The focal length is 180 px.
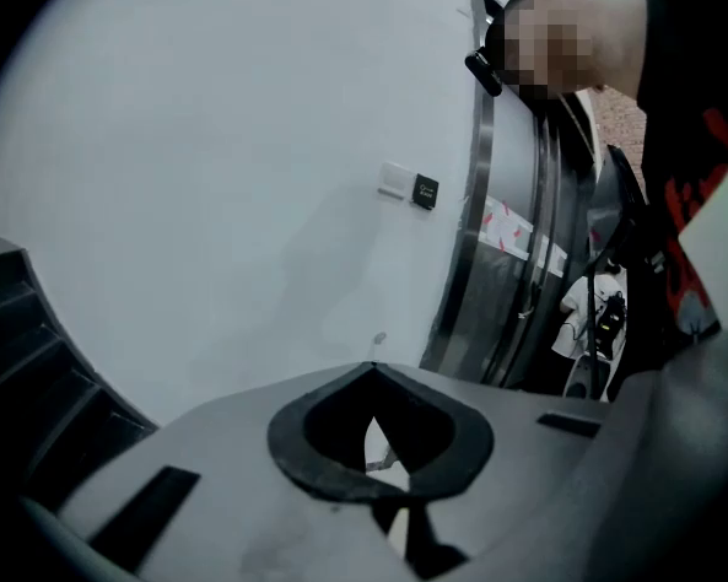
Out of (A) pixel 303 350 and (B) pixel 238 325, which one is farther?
(A) pixel 303 350

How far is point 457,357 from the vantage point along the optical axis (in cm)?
105.5

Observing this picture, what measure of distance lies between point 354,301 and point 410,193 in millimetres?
361

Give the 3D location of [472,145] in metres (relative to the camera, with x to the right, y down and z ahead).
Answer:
(0.385, -0.519, 0.488)

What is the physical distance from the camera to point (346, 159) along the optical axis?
0.418m

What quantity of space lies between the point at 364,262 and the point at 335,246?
0.091 meters

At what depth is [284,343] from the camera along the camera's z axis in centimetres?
51.0

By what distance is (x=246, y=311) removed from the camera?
45.6cm

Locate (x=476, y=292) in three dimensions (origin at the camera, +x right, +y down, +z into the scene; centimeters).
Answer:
(64.2, 1.7, 95.2)

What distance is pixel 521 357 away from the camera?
1339 millimetres

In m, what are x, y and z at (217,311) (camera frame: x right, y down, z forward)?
(-0.395, 0.060, 0.432)

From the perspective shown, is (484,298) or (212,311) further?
(484,298)

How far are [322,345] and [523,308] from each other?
1359 millimetres

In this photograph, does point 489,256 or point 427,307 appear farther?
point 489,256

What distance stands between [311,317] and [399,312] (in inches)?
10.93

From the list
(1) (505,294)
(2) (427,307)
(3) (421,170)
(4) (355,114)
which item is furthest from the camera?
(1) (505,294)

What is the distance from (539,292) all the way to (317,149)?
1.706m

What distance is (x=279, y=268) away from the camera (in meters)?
0.454

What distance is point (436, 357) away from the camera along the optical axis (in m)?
0.682

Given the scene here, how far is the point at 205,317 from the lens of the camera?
0.425m

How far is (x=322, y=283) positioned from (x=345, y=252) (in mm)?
105

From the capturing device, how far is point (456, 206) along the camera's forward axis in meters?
0.547

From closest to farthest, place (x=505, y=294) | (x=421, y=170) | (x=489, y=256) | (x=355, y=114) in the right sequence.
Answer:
(x=355, y=114)
(x=421, y=170)
(x=489, y=256)
(x=505, y=294)
